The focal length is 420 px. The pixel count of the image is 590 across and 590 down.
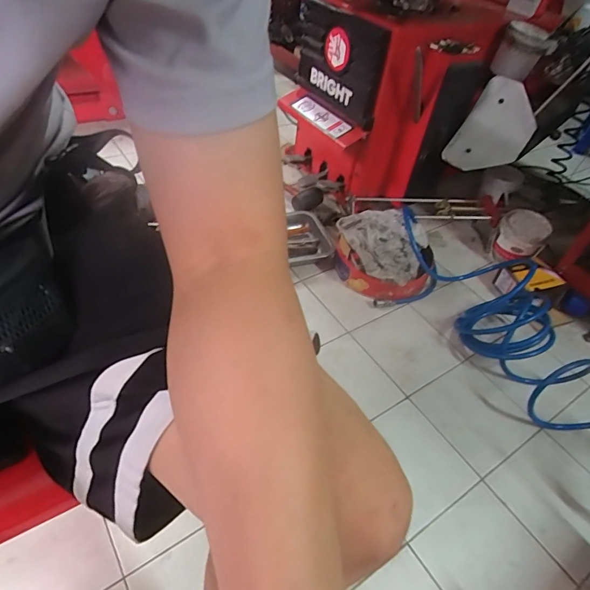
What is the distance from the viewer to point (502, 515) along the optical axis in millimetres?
728

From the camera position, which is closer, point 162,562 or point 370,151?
point 162,562

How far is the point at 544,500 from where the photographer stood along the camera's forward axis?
0.74m

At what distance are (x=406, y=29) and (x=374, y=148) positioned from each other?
0.970 ft

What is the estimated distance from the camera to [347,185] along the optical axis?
4.020 ft

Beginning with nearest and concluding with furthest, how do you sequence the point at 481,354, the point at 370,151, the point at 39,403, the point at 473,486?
the point at 39,403 → the point at 473,486 → the point at 481,354 → the point at 370,151

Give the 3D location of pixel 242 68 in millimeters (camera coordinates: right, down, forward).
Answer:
(-26, -112, 208)

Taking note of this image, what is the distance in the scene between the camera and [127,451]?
0.930 ft

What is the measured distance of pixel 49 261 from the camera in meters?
0.31

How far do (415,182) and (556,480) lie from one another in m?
0.80

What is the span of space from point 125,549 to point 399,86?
110.6 cm

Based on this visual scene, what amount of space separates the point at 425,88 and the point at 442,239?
0.41 metres

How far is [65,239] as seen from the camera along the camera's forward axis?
332 mm

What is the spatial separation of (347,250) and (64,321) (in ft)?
2.63

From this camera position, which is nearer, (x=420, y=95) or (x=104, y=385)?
(x=104, y=385)

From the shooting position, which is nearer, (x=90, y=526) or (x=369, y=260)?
(x=90, y=526)

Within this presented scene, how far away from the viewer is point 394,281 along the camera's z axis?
3.239ft

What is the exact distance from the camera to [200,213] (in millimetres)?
234

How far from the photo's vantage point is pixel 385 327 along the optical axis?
1010mm

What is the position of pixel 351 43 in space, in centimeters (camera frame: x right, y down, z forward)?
(13.8, -61.0, 102.1)

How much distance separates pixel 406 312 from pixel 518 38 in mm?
696

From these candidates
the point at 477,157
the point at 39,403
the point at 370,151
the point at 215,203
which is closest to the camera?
the point at 215,203

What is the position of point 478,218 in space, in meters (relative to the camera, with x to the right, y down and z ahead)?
(0.513, -0.213, 1.177)
